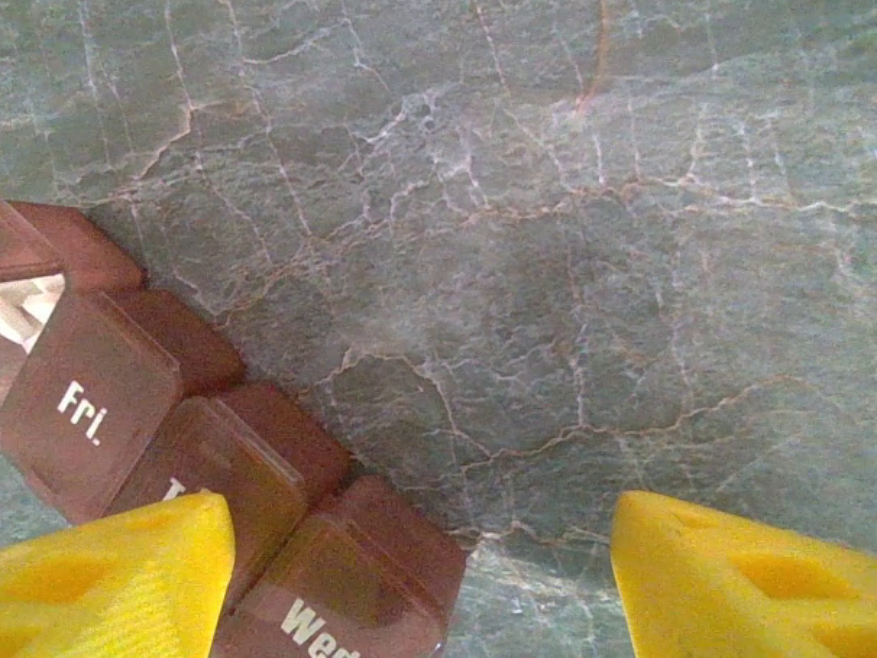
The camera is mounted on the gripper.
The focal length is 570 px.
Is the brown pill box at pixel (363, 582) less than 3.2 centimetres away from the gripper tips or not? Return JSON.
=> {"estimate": true}
